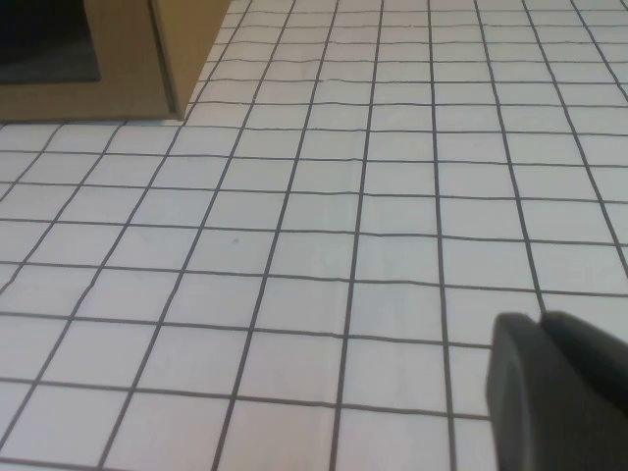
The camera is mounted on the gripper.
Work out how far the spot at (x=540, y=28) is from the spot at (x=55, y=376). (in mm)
486 mm
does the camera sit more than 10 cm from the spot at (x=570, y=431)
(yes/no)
No
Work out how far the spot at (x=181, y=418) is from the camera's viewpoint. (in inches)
10.1 in
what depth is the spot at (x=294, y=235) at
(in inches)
13.5 in
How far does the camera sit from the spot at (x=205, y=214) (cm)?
36.1 cm
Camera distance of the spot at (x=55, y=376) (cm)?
27.7 cm
